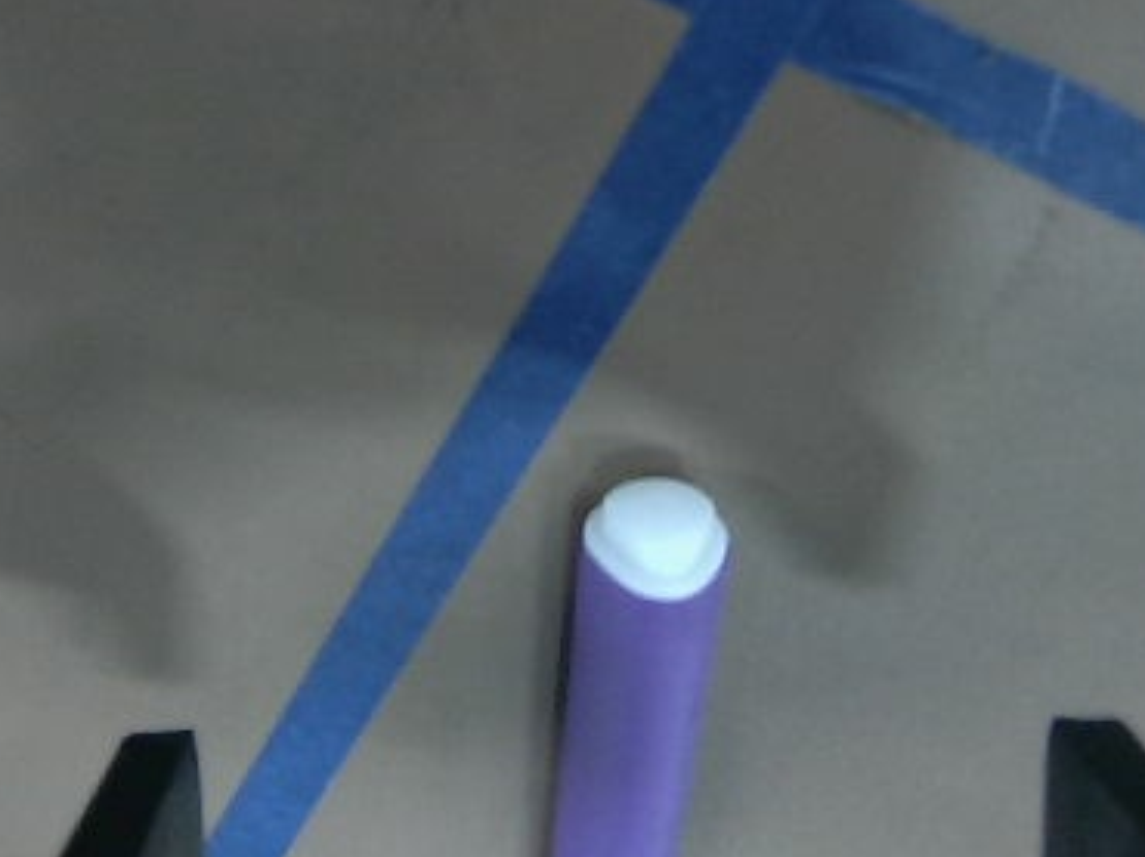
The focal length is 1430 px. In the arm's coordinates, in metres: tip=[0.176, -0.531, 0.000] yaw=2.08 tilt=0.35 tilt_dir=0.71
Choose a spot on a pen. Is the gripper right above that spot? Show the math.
Pen: at (626, 734)
Going straight down, the gripper lands at: (612, 748)
Error right in the image ≈ 0.002 m
Error up in the image ≈ 0.002 m
Image right, in the arm's axes = (cos(yaw), sin(yaw)) = (cos(2.08), sin(2.08)) = (-0.487, 0.873)
Image up, in the arm's axes = (-sin(yaw), cos(yaw)) = (-0.873, -0.487)
Move = error right × image right + error up × image up = 0.002 × (-0.487, 0.873) + 0.002 × (-0.873, -0.487) = (-0.003, 0.001) m
New position = tip + move = (0.176, -0.531) + (-0.003, 0.001) = (0.173, -0.530) m
Length of the move = √((-0.003)² + 0.001²) = 0.003 m
Lined up (within 0.02 m)? 0.003 < 0.02, so yes
